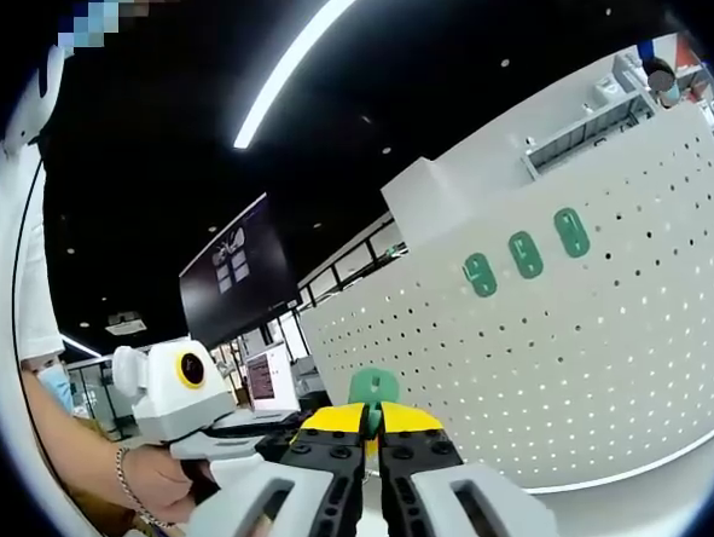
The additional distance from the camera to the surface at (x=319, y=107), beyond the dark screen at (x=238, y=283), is 1301 millimeters.
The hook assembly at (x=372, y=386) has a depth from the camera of 121 millimeters.
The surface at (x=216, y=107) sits 1564 millimeters from the camera.
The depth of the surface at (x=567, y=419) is 164 millimeters.
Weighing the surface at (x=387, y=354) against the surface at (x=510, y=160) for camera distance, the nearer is the surface at (x=387, y=354).
